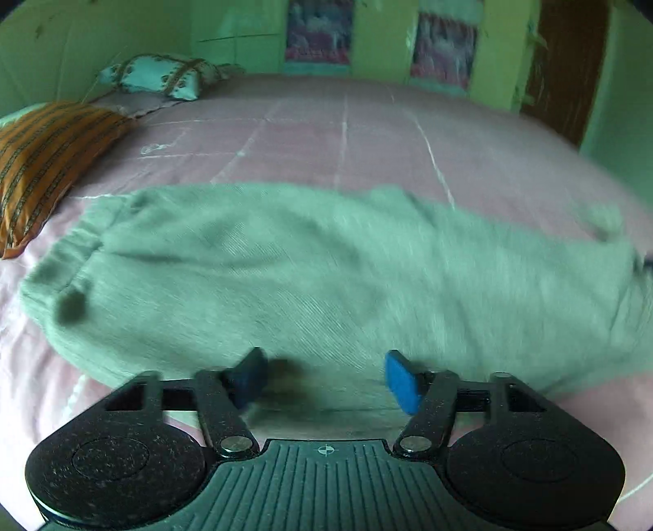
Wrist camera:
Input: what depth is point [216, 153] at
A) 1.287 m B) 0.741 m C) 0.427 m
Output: C) 0.427 m
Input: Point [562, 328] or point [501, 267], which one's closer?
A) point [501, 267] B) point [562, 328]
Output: B) point [562, 328]
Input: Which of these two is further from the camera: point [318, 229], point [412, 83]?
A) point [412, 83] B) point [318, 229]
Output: A) point [412, 83]
